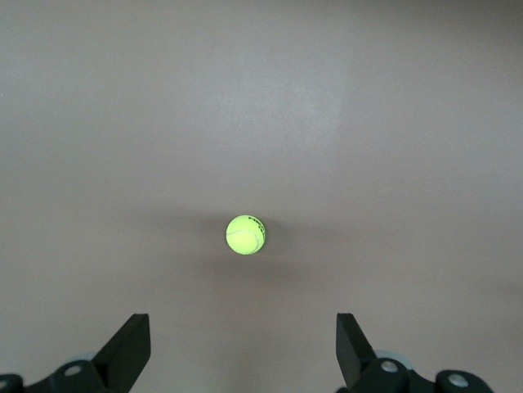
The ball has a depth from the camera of 20in.
